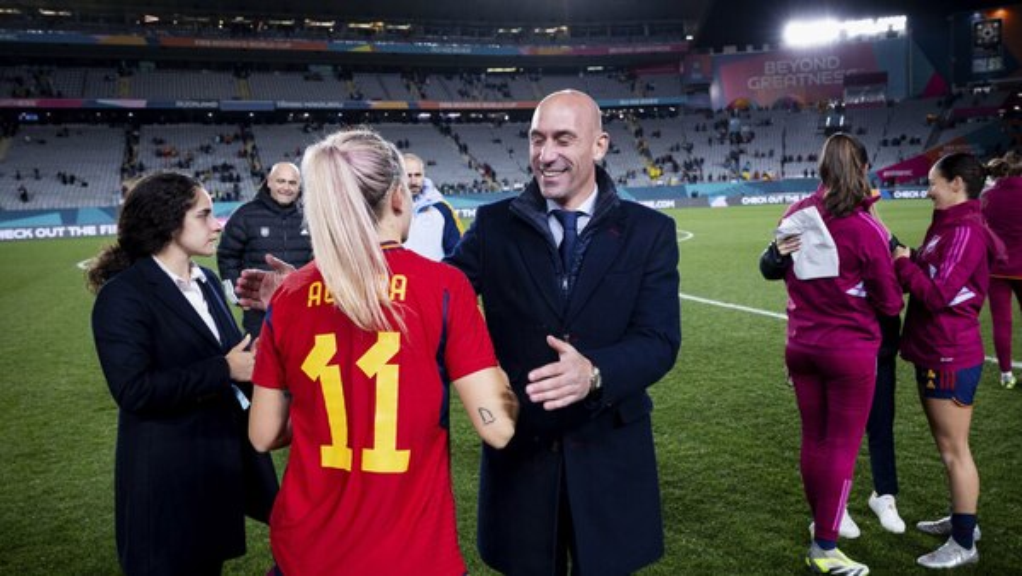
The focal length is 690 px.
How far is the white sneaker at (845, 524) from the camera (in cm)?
403.1
